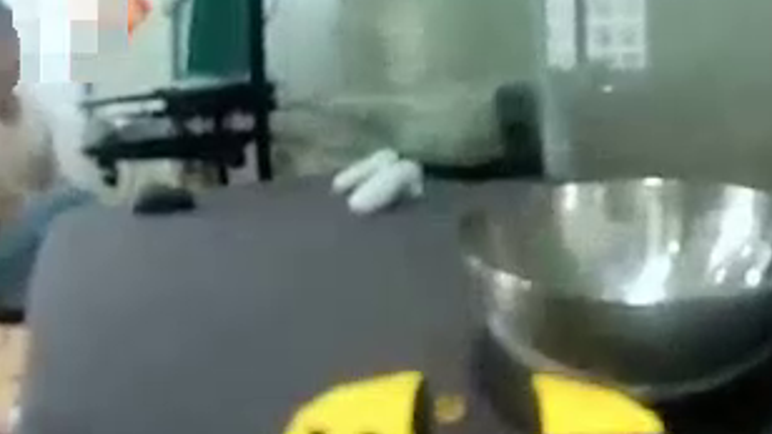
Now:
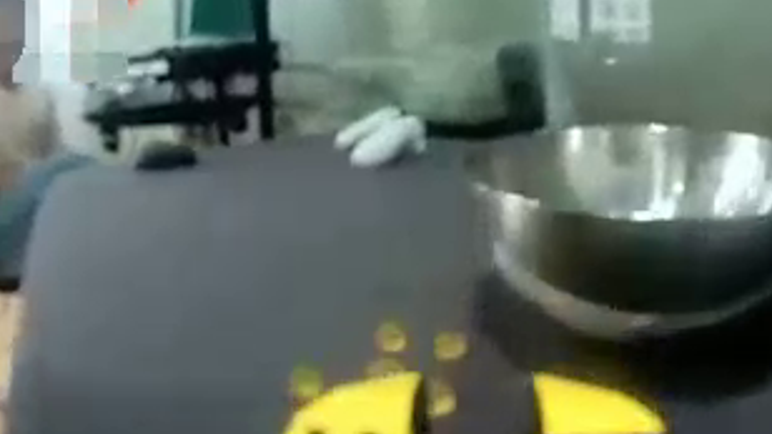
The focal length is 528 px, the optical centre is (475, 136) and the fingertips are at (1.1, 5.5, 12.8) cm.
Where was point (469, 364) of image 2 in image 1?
[468, 426]
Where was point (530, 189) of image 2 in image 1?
[525, 260]
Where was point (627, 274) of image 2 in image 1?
[622, 350]
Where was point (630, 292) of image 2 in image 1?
[621, 365]
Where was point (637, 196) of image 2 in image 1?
[634, 254]
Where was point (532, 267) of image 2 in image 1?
[527, 340]
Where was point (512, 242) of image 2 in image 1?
[507, 313]
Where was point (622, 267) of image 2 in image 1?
[617, 344]
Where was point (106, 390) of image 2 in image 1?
[111, 433]
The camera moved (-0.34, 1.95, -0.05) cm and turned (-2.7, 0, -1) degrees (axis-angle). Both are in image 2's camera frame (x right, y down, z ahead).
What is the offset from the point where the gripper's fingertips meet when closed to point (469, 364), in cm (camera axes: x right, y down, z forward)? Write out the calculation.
Same point in image 1: (468, 426)
Lens distortion: too large to triangulate
Depth by eye ≈ 23.5 cm
Right of the camera ≈ -0.3 cm
Down from the camera ≈ 10.8 cm
From the fingertips = (right, down, depth) − fingertips = (-0.3, 10.8, 23.5) − (1.1, 5.5, 12.8) = (-1.4, 5.3, 10.7) cm
Would the fingertips close on that exact spot? no
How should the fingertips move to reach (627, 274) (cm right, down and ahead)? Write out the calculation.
Same point in image 1: (622, 350)
Lens distortion: too large to triangulate
Depth by eye ≈ 18.8 cm
Right of the camera ≈ 5.7 cm
Down from the camera ≈ 5.2 cm
From the fingertips = (right, down, depth) − fingertips = (5.7, 5.2, 18.8) − (1.1, 5.5, 12.8) = (4.6, -0.3, 6.0) cm
Would the fingertips close on that exact spot? no
